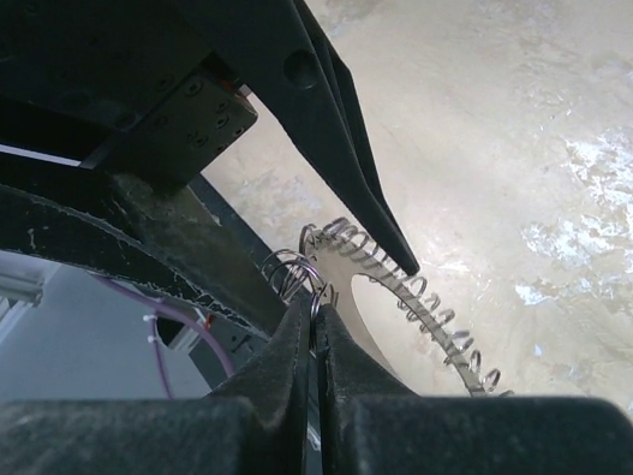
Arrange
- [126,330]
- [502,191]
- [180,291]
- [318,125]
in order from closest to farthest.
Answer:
[318,125]
[180,291]
[502,191]
[126,330]

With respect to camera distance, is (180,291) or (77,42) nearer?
(77,42)

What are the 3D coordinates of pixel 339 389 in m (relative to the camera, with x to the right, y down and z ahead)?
(0.004, 0.026, 0.079)

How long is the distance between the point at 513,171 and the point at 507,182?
12mm

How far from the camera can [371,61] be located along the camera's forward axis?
0.572 metres

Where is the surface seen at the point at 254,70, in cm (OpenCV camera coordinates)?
(-1.4, -3.7, 10.8)

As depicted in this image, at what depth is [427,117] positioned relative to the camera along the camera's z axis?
51.0 centimetres

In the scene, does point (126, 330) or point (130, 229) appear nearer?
point (130, 229)

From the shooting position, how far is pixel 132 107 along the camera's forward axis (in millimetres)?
128

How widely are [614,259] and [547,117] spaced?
5.84 inches

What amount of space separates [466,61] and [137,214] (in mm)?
467

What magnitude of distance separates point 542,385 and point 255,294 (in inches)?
12.47

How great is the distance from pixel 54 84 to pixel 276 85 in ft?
0.162

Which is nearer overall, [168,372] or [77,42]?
[77,42]

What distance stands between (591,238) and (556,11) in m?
0.240

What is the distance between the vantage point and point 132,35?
109 mm

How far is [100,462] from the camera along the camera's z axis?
3.1 cm

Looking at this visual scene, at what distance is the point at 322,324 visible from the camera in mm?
121

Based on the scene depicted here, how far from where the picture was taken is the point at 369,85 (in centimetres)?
56.2

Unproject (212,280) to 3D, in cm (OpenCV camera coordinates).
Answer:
(-3.1, 1.3, 14.2)

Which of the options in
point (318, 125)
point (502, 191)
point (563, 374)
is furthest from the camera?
point (502, 191)

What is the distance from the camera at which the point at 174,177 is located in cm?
17.3

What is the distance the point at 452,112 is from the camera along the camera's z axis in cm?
49.7
